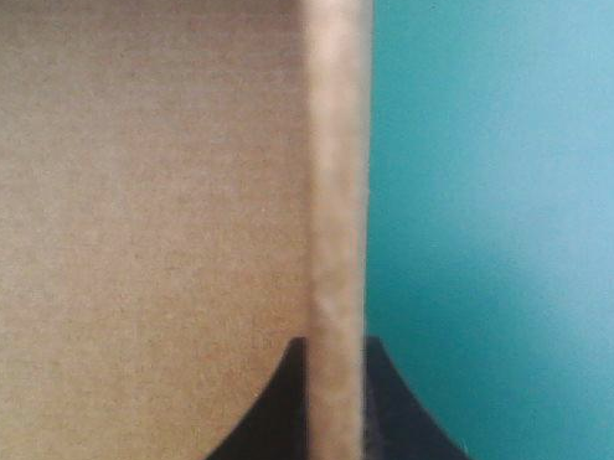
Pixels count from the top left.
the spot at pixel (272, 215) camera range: 0.15 m
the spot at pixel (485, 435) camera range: 0.30 m
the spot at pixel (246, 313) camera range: 0.16 m
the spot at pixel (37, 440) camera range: 0.17 m
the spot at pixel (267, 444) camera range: 0.08 m
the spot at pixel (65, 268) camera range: 0.16 m
